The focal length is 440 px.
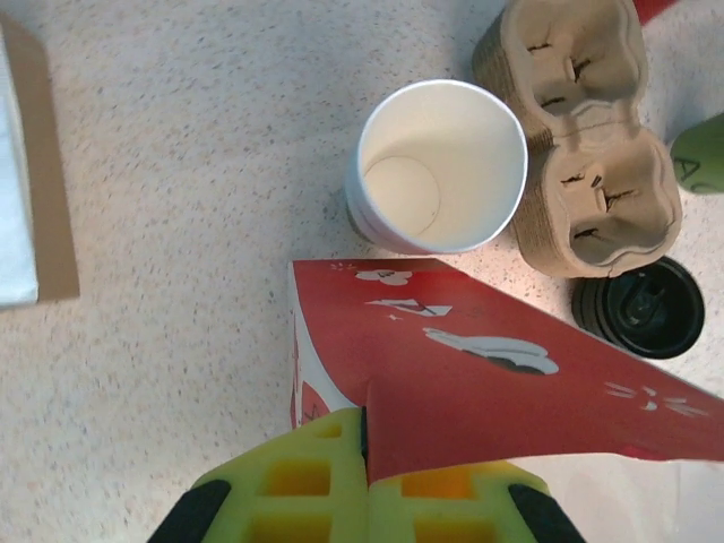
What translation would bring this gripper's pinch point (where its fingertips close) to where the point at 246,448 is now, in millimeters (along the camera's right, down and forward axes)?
(-100, 117, 281)

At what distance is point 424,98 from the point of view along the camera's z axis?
227 millimetres

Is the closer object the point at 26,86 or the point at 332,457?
the point at 332,457

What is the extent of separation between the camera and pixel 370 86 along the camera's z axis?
38.8 centimetres

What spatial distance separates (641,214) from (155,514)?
462 millimetres

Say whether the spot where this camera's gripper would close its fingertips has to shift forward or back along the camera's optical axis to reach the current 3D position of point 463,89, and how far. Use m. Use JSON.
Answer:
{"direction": "forward", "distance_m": 0.128}

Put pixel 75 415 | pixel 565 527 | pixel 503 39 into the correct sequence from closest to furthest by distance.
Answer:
pixel 565 527 < pixel 503 39 < pixel 75 415

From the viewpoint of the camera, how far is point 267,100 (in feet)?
1.231

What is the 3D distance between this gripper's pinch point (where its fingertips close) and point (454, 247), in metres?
0.148

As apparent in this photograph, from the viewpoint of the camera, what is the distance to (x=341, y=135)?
38.5 centimetres

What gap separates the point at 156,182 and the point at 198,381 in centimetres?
16.9

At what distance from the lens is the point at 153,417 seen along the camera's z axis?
36.3 centimetres

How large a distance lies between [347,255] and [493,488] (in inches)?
12.99

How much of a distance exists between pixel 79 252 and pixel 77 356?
8.5 centimetres

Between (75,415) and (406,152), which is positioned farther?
(75,415)

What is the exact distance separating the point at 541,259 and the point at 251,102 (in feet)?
0.888

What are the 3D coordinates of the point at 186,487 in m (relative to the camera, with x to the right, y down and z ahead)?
(-0.148, 0.182, 0.367)

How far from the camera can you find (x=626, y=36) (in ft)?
1.036

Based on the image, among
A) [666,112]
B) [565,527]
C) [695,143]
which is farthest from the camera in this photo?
[666,112]

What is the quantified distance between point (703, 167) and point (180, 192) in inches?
17.79

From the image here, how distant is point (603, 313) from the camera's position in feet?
1.206

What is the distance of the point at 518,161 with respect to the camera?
8.98 inches

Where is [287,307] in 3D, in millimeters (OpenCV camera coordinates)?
(-63, 31, 378)

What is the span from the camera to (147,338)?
0.362 m

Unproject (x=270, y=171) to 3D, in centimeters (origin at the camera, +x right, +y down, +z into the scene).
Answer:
(-7.8, -8.5, 37.6)

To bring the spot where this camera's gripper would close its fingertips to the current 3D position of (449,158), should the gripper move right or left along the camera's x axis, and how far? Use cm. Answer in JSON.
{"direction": "right", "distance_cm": 5.6}

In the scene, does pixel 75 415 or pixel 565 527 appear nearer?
pixel 565 527
